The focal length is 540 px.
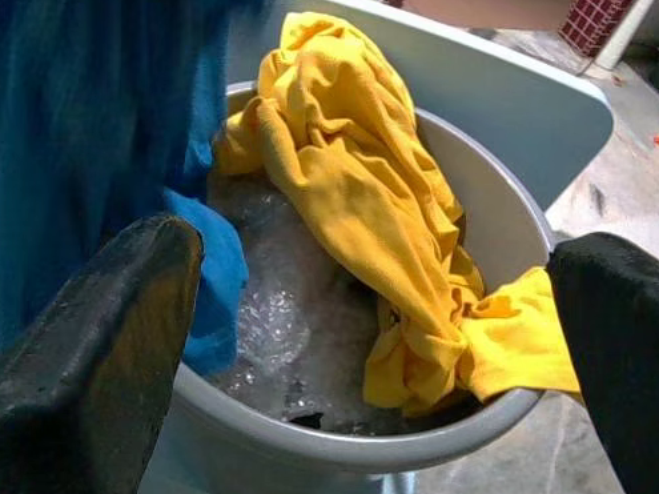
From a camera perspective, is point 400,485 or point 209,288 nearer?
point 209,288

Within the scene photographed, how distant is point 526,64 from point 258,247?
300 millimetres

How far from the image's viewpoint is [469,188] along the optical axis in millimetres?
491

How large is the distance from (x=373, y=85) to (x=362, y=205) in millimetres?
101

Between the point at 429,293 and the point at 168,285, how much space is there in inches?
11.60

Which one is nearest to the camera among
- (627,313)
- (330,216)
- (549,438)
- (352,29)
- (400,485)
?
(627,313)

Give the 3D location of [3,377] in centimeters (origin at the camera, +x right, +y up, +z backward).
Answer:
(-3.6, -1.4, -5.9)

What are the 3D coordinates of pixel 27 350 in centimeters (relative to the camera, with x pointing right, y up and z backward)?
(-3.5, -1.2, -6.2)

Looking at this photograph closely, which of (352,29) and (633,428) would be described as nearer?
(633,428)

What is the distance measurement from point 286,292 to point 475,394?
141 mm

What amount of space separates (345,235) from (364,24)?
0.782 feet

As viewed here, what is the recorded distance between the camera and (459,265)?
1.614 ft

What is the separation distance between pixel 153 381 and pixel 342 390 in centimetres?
31.4

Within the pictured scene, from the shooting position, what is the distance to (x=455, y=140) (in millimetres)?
486

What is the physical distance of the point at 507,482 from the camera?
926 mm

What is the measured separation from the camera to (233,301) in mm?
313

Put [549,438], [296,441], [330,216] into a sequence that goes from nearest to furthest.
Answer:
1. [296,441]
2. [330,216]
3. [549,438]

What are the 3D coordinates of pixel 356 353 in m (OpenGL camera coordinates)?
(0.020, -0.078, -0.397)

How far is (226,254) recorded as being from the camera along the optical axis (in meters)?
0.327

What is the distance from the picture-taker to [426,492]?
889 mm

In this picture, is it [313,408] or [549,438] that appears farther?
[549,438]

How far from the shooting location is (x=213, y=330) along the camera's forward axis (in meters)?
0.308

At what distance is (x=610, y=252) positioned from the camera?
0.084 m
